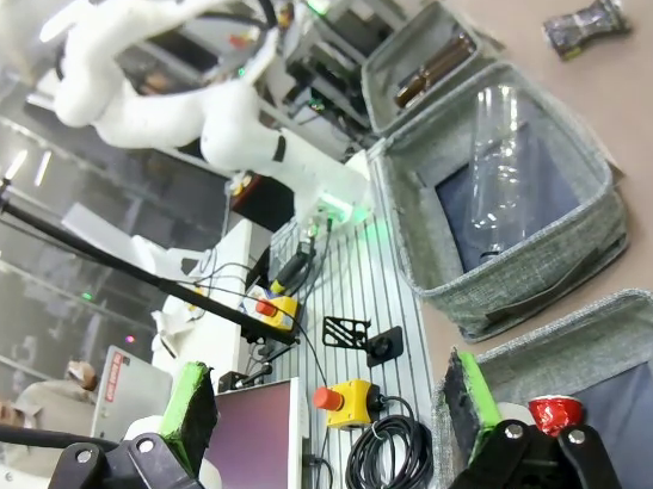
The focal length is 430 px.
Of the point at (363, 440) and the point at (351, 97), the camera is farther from the point at (351, 97).
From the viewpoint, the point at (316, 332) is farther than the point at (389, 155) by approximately 352mm.
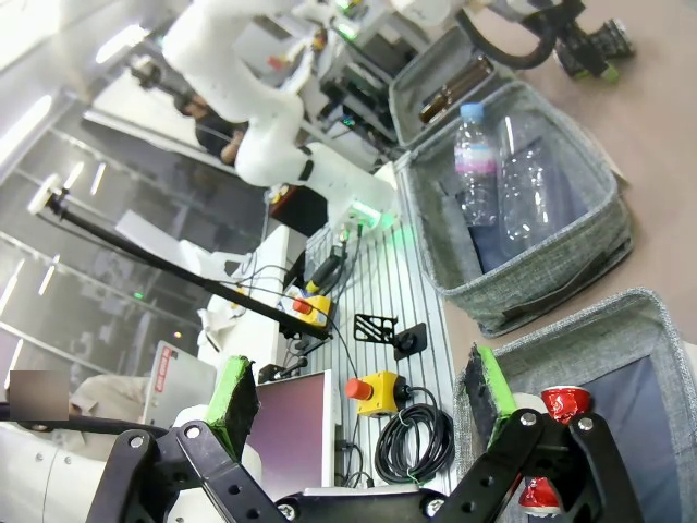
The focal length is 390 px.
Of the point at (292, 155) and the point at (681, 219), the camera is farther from the point at (292, 155).
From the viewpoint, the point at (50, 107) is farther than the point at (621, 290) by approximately 2378mm.
